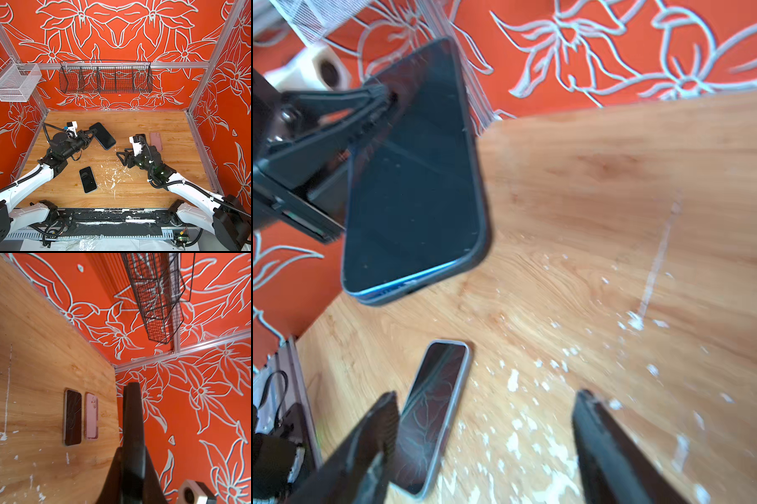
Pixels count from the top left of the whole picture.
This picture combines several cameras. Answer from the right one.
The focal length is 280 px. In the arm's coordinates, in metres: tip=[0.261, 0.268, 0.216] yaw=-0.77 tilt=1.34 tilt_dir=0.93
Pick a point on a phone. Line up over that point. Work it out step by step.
Phone: at (414, 174)
Where the gripper would land: (618, 501)
Gap right in the picture ≈ -0.013 m
Gap up in the picture ≈ 0.086 m
Picture right, in the arm's axes = (cos(yaw), sin(yaw)) = (cos(-0.77), sin(-0.77)) = (0.718, -0.696)
Picture up, in the arm's axes = (-sin(yaw), cos(yaw)) = (0.696, 0.718)
Move = gap right · picture right + gap up · picture up = -0.013 · (0.718, -0.696) + 0.086 · (0.696, 0.718) = (0.051, 0.071) m
Target = tip + move = (0.261, 0.268) + (0.051, 0.071) = (0.312, 0.339) m
Length of the move = √(0.051² + 0.071²) = 0.087 m
Lined up before the move (within 0.02 m)? 0.087 ≥ 0.02, so no
